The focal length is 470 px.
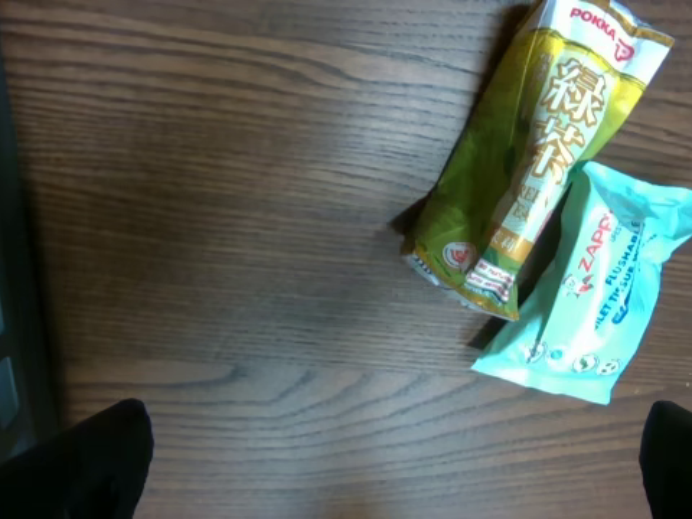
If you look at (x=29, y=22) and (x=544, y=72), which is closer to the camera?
(x=544, y=72)

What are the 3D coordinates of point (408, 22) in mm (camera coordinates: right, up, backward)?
(28, 107, -208)

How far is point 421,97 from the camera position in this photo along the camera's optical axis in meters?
0.217

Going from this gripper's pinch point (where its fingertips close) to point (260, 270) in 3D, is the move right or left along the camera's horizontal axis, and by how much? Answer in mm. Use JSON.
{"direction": "left", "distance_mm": 50}

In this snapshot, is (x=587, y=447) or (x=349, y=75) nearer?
(x=349, y=75)

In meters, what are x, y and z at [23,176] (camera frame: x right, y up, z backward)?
(-0.146, 0.038, -0.226)

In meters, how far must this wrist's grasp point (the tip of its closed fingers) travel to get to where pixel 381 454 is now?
0.196

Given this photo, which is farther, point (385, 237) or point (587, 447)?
point (587, 447)

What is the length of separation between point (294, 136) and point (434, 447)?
192 mm

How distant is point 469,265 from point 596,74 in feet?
0.278

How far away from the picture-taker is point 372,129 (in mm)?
221

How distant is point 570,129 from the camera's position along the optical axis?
16.5 centimetres

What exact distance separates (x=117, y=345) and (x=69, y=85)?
0.125m

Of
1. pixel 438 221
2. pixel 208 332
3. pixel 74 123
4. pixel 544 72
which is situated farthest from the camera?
pixel 208 332

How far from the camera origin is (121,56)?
0.212 metres

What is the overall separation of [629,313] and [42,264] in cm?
28.4

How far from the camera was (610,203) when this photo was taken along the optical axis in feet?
0.659

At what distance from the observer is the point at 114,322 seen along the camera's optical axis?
247mm

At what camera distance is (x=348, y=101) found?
0.218 metres

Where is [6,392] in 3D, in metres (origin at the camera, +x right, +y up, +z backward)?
(-0.135, -0.053, -0.199)

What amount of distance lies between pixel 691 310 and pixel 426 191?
172 millimetres

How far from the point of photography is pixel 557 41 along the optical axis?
0.168 metres

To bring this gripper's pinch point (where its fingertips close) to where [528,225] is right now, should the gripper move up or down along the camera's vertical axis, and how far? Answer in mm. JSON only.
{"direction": "up", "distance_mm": 47}

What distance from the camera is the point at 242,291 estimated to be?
24.3 centimetres

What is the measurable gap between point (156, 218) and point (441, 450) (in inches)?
7.98

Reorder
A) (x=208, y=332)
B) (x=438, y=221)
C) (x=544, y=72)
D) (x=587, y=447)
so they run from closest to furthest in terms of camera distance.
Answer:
(x=544, y=72), (x=438, y=221), (x=208, y=332), (x=587, y=447)

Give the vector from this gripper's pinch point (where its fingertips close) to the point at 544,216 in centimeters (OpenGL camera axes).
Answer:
(6.6, 5.0, -7.4)
